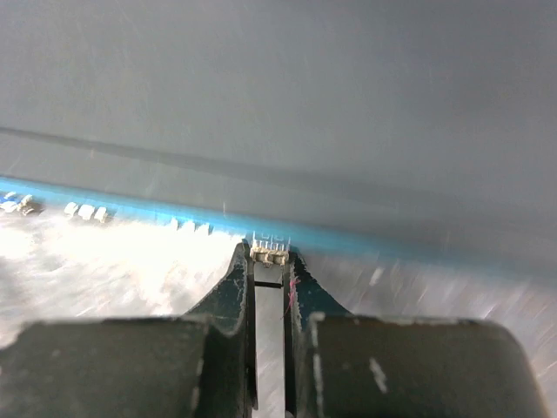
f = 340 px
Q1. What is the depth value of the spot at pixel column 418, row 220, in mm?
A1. 148 millimeters.

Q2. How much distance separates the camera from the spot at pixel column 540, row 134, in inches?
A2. 5.5 inches.

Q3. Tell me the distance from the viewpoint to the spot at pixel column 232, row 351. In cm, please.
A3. 4.6 centimeters.

